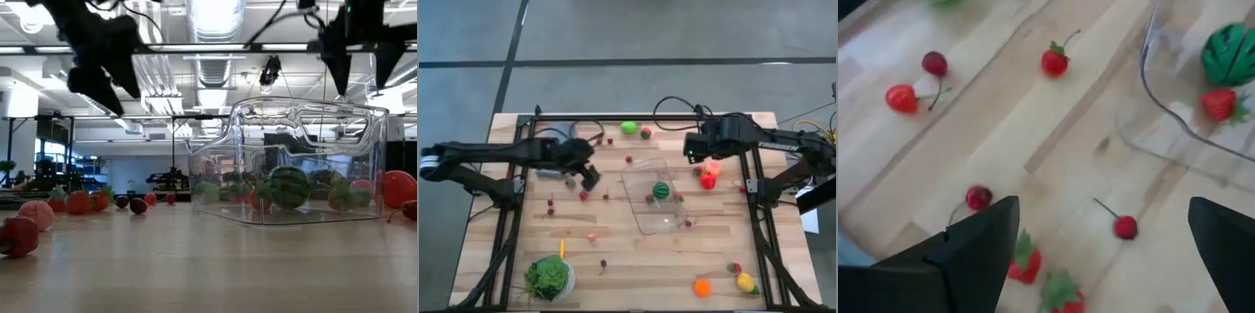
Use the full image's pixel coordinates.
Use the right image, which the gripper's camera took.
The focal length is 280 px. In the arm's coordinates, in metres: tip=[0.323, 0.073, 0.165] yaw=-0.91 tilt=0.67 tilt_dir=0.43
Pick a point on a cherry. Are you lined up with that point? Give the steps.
Cherry: at (1125, 228)
Going straight down, the gripper lands at: (1061, 230)
Error right in the picture: about 0.057 m
Error up in the picture: about 0.001 m
Picture right, in the arm's axes = (cos(yaw), sin(yaw)) = (cos(-0.91), sin(-0.91)) = (0.614, -0.790)
Picture up, in the arm's axes = (-sin(yaw), cos(yaw)) = (0.790, 0.614)
Move = error right * picture right + error up * picture up = 0.057 * (0.614, -0.790) + 0.001 * (0.790, 0.614) = (0.036, -0.044) m
New position = tip + move = (0.323, 0.073) + (0.036, -0.044) = (0.359, 0.029) m
Distance to move = sqrt(0.036^2 + (-0.044)^2) = 0.057 m
Lined up (within 0.02 m)? 0.057 >= 0.02, so no
